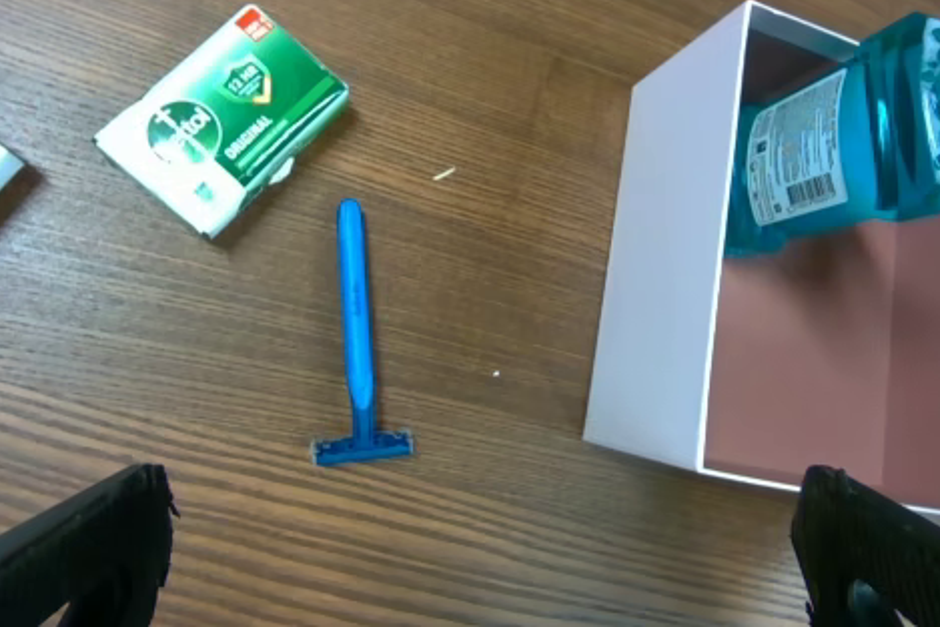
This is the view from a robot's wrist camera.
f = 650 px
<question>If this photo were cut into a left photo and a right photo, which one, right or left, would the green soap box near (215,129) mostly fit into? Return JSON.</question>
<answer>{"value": "left"}</answer>
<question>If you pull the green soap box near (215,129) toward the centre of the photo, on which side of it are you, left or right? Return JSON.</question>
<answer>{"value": "right"}</answer>
